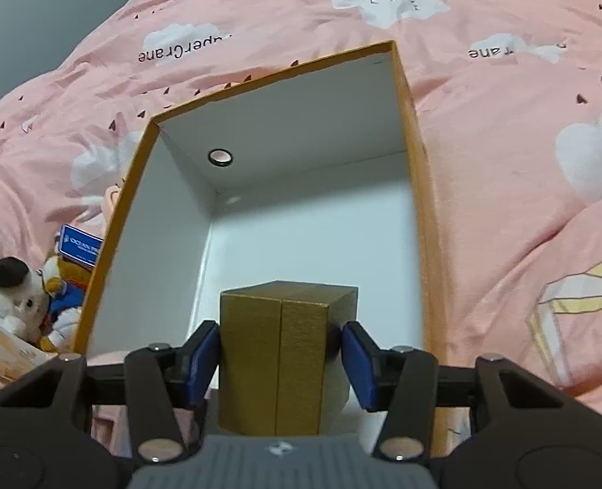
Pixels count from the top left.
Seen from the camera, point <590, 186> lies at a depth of 25.8 cm.
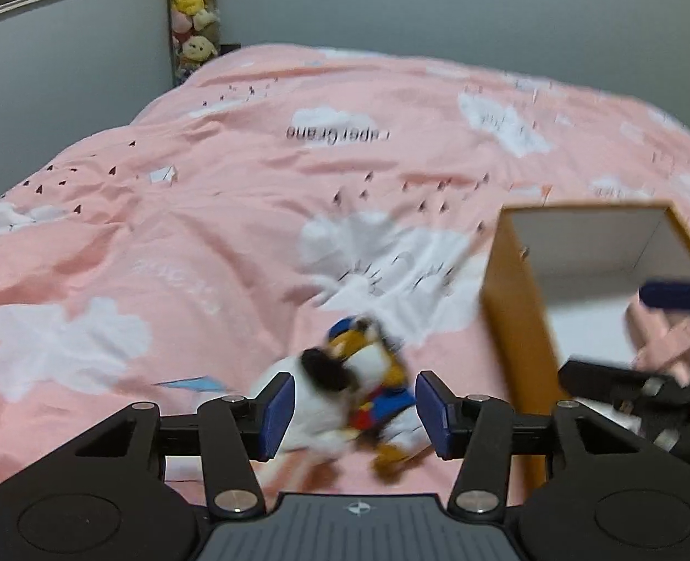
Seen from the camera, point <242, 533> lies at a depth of 5.2 cm.
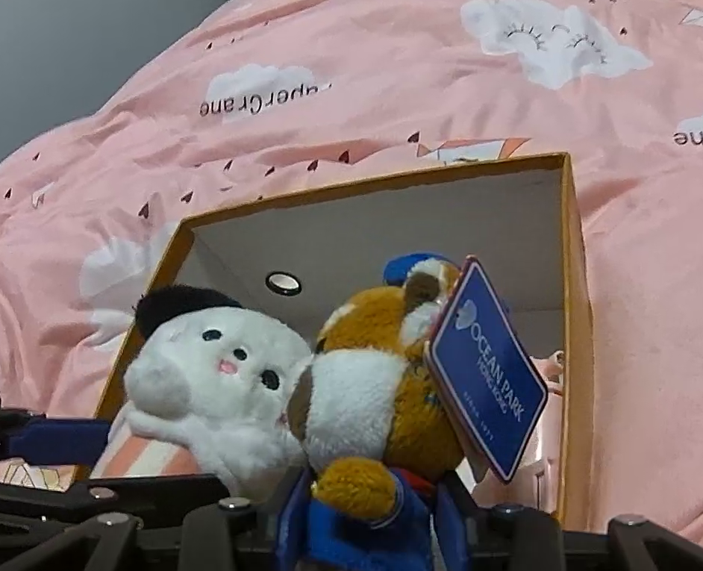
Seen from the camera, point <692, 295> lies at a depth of 25.5 cm.
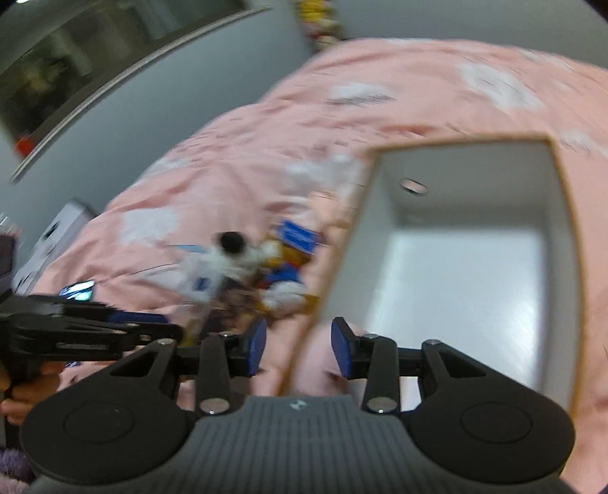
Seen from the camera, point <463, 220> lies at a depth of 32.3 cm.
